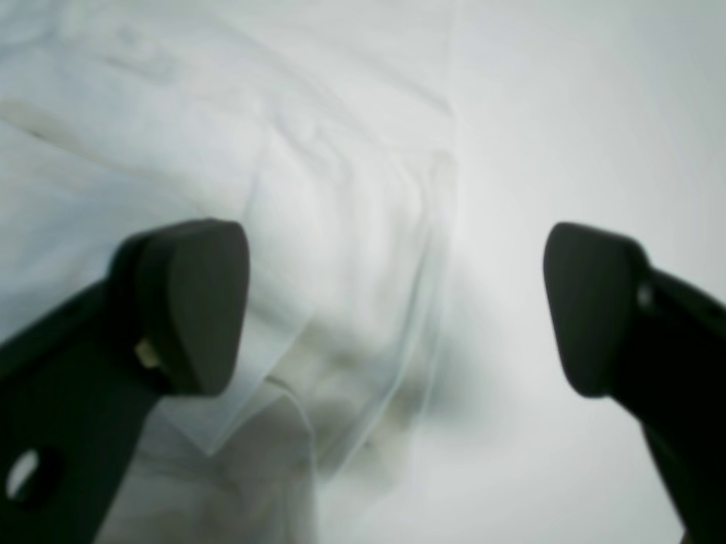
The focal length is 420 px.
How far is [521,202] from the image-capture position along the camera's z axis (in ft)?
0.712

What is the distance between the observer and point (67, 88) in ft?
0.599

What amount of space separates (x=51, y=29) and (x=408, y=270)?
0.185 m

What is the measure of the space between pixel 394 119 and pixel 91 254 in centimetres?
14.5

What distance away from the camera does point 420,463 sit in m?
0.217

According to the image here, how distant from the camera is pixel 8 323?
17.4 centimetres

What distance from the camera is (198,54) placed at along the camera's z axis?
187 millimetres

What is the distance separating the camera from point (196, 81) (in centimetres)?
18.7

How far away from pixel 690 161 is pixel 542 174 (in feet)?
0.315

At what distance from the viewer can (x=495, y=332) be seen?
0.218 metres

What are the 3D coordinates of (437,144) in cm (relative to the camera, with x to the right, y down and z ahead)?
(3.8, -6.4, 20.7)

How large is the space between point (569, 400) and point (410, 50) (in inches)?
8.05

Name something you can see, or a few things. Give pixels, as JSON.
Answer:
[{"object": "T-shirt", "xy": [135, 174]}]

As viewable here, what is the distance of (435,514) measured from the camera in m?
0.221

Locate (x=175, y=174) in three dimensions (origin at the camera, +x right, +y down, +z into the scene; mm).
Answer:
(-81, -43, 188)
